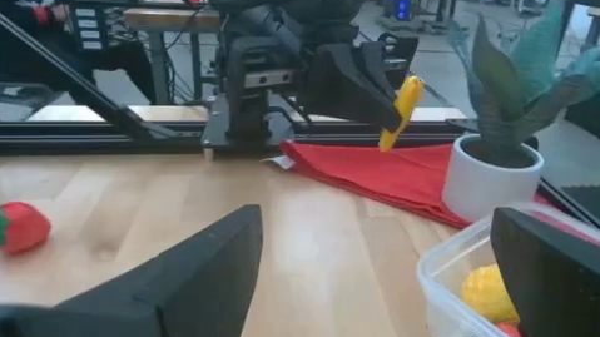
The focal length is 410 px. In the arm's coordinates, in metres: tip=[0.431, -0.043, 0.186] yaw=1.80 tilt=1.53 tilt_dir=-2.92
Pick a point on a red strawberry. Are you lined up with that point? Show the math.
Red strawberry: pixel (15, 224)
Spot straight below the gripper: below the image
Offset right in the image ≈ -0.285 m
Offset up in the image ≈ 0.211 m
Image right, in the arm's axes = (cos(yaw), sin(yaw)) = (cos(1.80), sin(1.80)) = (-0.227, 0.974)
Image up, in the arm's axes = (-sin(yaw), cos(yaw)) = (-0.974, -0.227)
Move = offset right × image right + offset up × image up = -0.285 × (-0.227, 0.974) + 0.211 × (-0.974, -0.227) = (-0.141, -0.325) m
Target = tip + move = (0.431, -0.043) + (-0.141, -0.325) = (0.290, -0.368) m
Distance to move = √((-0.141)² + (-0.325)²) = 0.354 m
Lined up (within 0.02 m)? 0.354 ≥ 0.02, so no
